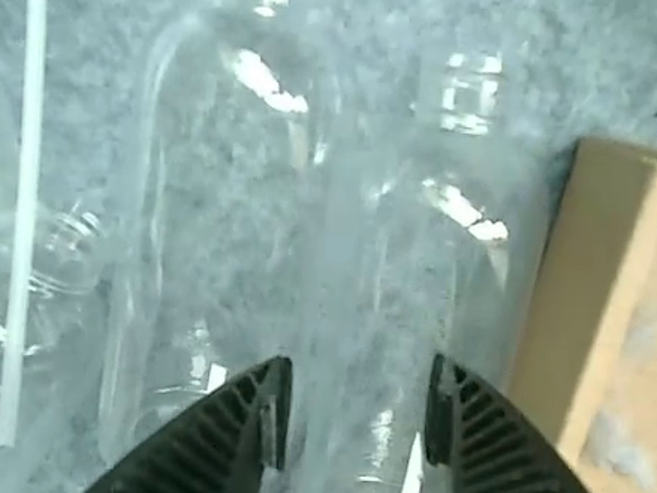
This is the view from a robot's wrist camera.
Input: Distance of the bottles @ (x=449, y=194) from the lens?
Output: 15 cm from the camera.
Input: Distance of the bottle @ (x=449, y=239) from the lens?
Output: 16 cm from the camera.
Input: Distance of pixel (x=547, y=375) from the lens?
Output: 14 cm from the camera.
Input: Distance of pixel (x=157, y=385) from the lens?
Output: 17 cm from the camera.
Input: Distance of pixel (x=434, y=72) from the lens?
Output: 15 cm from the camera.
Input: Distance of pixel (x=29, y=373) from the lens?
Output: 17 cm from the camera.
